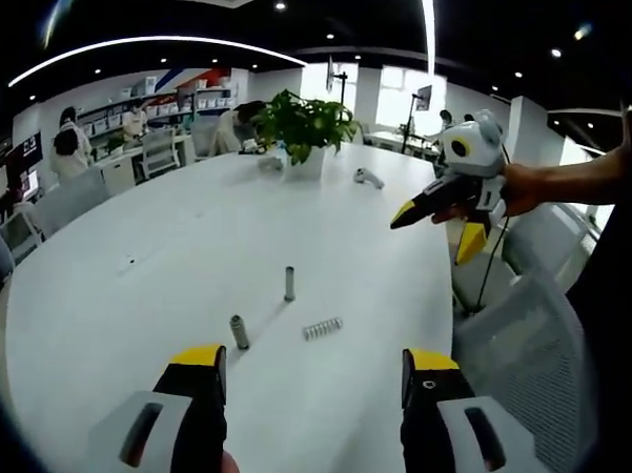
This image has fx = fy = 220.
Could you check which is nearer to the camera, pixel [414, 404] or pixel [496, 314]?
pixel [414, 404]
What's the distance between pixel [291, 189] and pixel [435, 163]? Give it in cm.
roughly 291.7 centimetres
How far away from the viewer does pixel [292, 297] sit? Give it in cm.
roughly 31.7 centimetres
